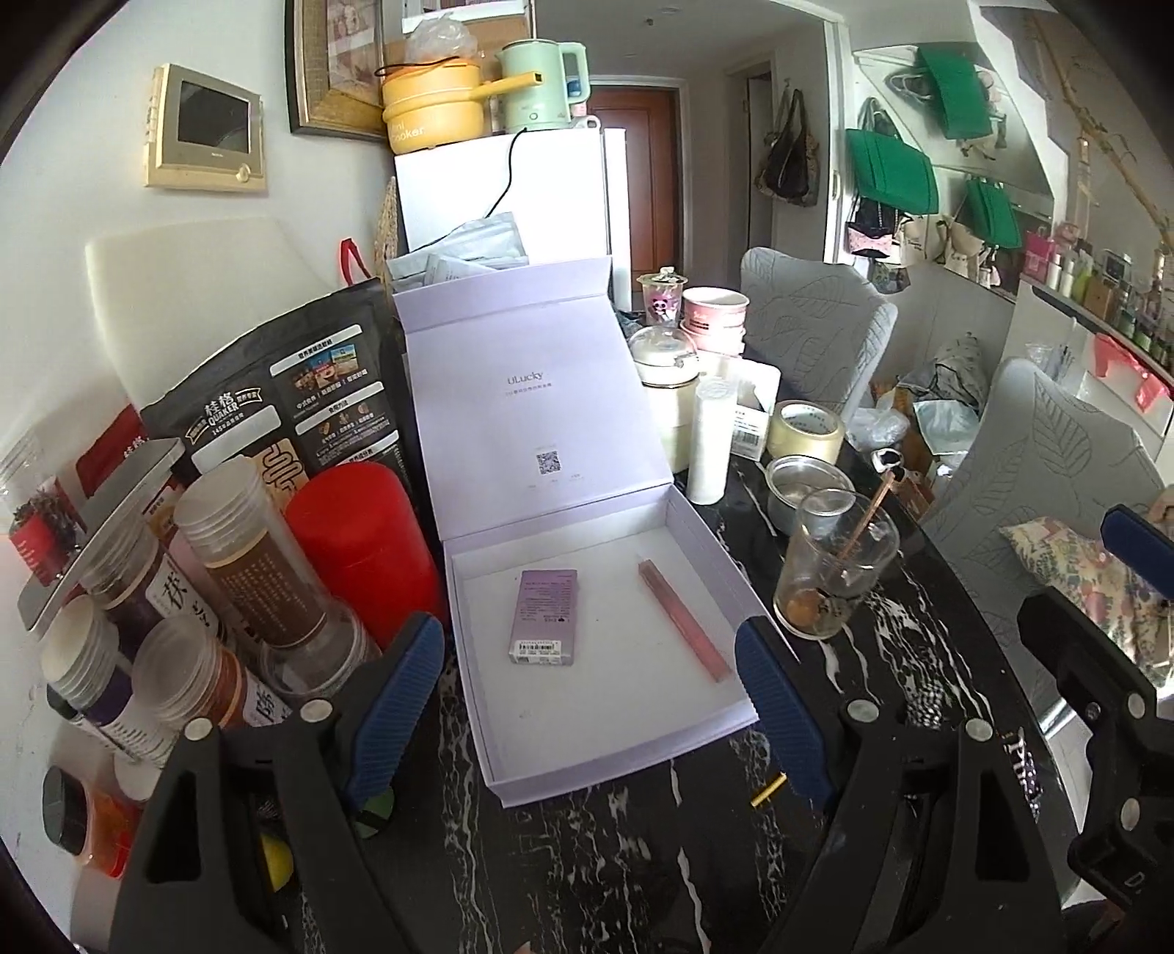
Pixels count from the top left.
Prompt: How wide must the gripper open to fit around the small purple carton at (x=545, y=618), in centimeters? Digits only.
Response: 5.3

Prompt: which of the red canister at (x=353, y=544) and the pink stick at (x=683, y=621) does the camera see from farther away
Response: pink stick

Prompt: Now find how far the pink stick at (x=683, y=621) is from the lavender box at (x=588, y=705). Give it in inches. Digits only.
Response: 4.2

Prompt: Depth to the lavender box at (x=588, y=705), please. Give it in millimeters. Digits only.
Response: 317

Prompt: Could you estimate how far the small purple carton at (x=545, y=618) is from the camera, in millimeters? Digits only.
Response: 363

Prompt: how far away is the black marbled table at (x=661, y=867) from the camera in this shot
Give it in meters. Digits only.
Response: 0.219

